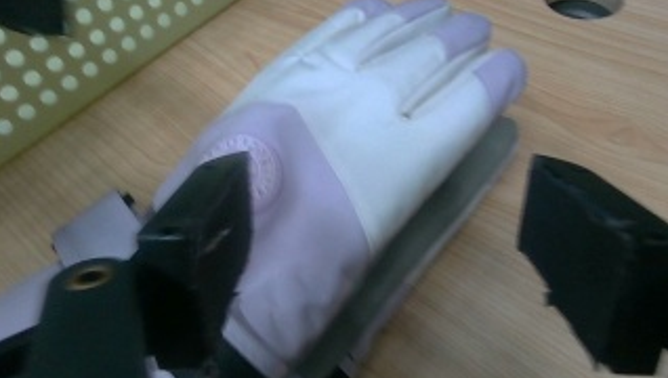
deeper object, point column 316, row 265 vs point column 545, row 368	point column 545, row 368
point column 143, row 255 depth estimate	7.0 cm
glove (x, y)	column 360, row 135
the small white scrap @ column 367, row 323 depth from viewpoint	not in frame
